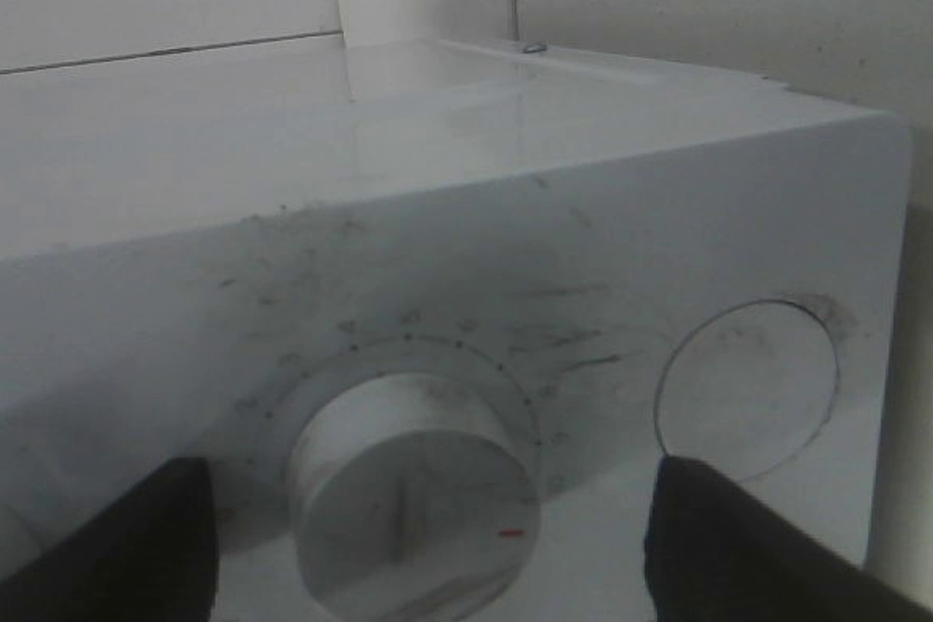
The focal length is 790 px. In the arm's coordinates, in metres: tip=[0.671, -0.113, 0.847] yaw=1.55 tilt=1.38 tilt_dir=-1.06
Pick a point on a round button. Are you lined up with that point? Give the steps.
Round button: pixel (414, 494)
Going straight down, the gripper lands at: (427, 518)
Error right in the image ≈ 0.000 m
Error up in the image ≈ 0.009 m
Image right, in the arm's axes = (cos(yaw), sin(yaw)) = (cos(1.55), sin(1.55)) = (0.021, 1.000)
Image up, in the arm's axes = (-sin(yaw), cos(yaw)) = (-1.000, 0.021)
Move = error right * image right + error up * image up = 0.000 * (0.021, 1.000) + 0.009 * (-1.000, 0.021) = (-0.009, 0.000) m
Target = tip + move = (0.671, -0.113) + (-0.009, 0.000) = (0.662, -0.113) m
Distance to move = sqrt((-0.009)^2 + 0.000^2) = 0.009 m
Lined up (within 0.02 m)? 0.009 < 0.02, so yes
